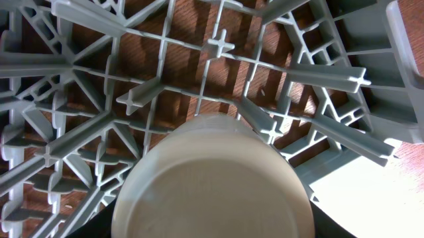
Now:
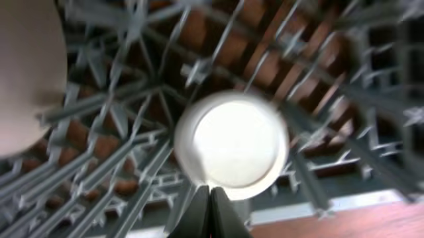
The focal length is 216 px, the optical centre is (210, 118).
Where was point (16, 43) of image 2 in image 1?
out of view
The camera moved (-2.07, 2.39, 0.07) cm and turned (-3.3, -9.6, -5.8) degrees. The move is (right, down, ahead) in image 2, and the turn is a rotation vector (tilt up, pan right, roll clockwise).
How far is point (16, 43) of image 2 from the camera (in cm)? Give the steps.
Match in image 1: out of view, so can't triangulate
Depth: about 12.8 cm
